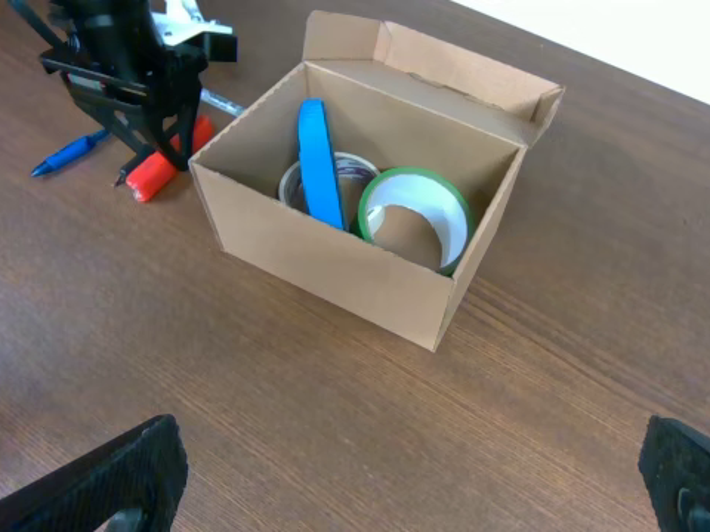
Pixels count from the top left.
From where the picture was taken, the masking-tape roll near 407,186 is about 376 mm away.
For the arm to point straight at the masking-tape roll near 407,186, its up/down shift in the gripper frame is 30 mm down.
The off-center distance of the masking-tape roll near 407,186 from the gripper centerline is 10 mm left.
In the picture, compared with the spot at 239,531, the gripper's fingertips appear higher.
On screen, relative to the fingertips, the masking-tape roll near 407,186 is higher.
